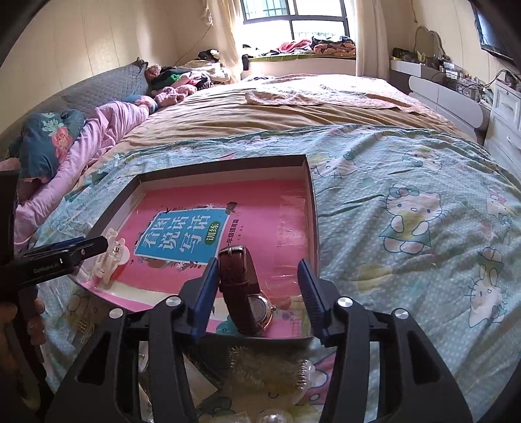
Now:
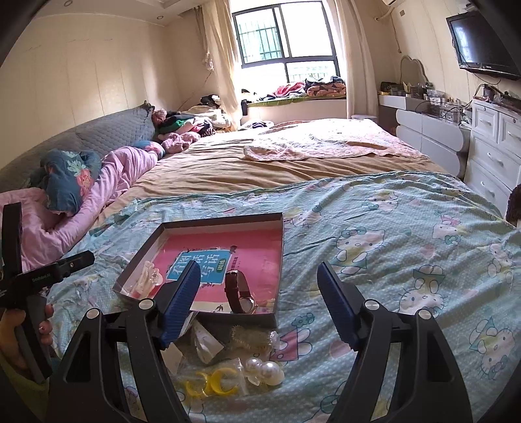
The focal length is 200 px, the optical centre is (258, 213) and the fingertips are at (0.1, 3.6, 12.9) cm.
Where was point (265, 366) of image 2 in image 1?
out of view
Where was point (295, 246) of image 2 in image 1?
[327, 204]
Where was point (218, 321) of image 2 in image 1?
[206, 338]
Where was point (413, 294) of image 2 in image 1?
[480, 286]
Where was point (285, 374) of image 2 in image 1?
out of view
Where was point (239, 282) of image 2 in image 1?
[248, 271]
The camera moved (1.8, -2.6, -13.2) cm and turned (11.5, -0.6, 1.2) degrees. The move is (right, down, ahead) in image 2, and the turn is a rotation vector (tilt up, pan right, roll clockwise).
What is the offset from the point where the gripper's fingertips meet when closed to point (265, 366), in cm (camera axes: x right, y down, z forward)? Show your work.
Match in image 1: out of view, so can't triangulate
Depth ≈ 16.5 cm
Right of the camera ≈ 0.8 cm
Down from the camera ≈ 16.0 cm
From the fingertips = (right, down, depth) − fingertips = (0.8, 16.0, 16.5) − (0.1, 3.6, 12.9) = (0.7, 12.4, 3.6) cm
Is that point where the fingertips would close? no
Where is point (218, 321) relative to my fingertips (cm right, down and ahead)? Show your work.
Match in image 1: (206, 338)
Lens distortion: large, but it mostly cancels out here
Without the rotation = (206, 338) rotated by (-11.5, 0.6, -1.2) degrees = (203, 404)
Shift in y = 404 − 321 = 83 px
Pixels from centre = 404 − 213 = 191 px
Depth = (focal length × move down − pixels from centre × move ahead) ÷ shift = (200 × (-2.6) − 191 × (-13.2)) ÷ 83 = (-520 − (-2521.2)) ÷ 83 = 2001.2 ÷ 83 = 24.1 cm
Right of the camera ≈ -5.5 cm
Down from the camera ≈ 14.7 cm
From the fingertips = (right, down, depth) − fingertips = (-5.5, 14.7, 24.1) − (0.1, 3.6, 12.9) = (-5.6, 11.1, 11.2) cm
Is that point where the fingertips would close? no
